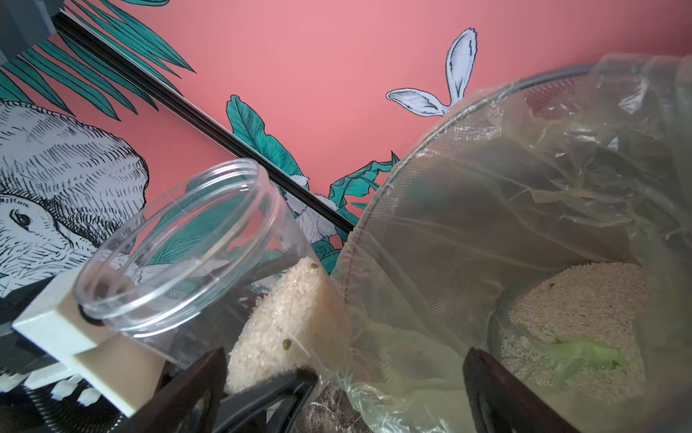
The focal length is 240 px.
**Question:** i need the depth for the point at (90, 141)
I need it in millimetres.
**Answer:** Somewhere near 569 mm.

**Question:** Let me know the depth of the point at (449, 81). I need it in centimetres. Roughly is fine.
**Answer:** Estimated at 41 cm.

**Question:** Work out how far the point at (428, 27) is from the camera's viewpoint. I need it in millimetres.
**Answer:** Estimated at 368 mm.

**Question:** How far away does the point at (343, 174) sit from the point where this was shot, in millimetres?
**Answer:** The depth is 707 mm.

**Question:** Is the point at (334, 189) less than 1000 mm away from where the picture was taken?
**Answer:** yes

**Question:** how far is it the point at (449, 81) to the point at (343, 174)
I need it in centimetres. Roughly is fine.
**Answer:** Around 36 cm, point to point.

